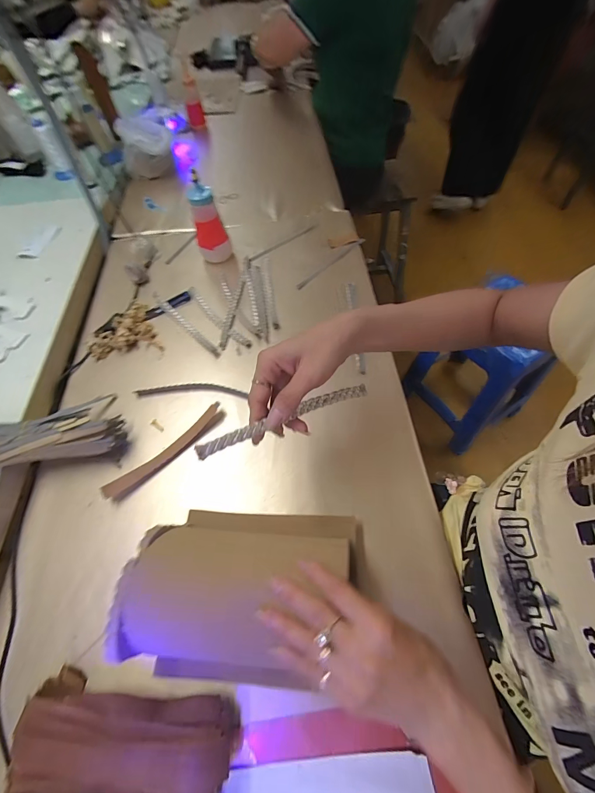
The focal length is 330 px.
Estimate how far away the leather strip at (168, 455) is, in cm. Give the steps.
Endpoints: (105, 498), (221, 411)
Real size: about 20.2 cm
Apparent size = sqrt((221 - 105)^2 + (498 - 411)^2) = 145 px
Depth = focal length * real size / apparent size = 330 * 20.2 / 145 = 46.0 cm
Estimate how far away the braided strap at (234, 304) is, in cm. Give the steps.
Endpoints: (247, 258), (221, 350)
Real size: about 17.6 cm
Apparent size = sqrt((247 - 221)^2 + (350 - 258)^2) = 96 px
Depth = focal length * real size / apparent size = 330 * 17.6 / 96 = 60.5 cm
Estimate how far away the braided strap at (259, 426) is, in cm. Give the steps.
Endpoints: (196, 453), (364, 385)
Real size: about 17.6 cm
Apparent size = sqrt((364 - 196)^2 + (453 - 385)^2) = 181 px
Depth = focal length * real size / apparent size = 330 * 17.6 / 181 = 32.1 cm
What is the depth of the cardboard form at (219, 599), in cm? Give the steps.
Endpoints: (117, 580), (354, 580)
Real size: about 23.6 cm
Apparent size = 354 - 117 = 237 px
Depth = focal length * real size / apparent size = 330 * 23.6 / 237 = 32.9 cm
